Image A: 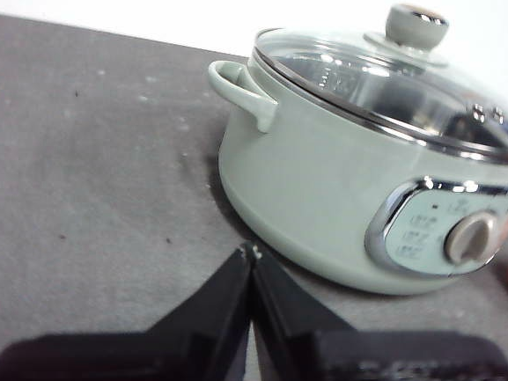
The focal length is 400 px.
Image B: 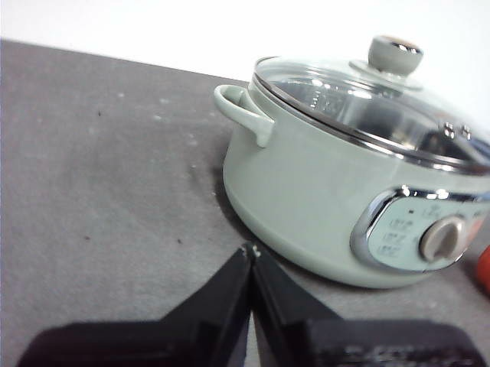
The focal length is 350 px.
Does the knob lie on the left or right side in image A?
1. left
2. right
2. right
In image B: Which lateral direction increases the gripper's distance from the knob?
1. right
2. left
2. left
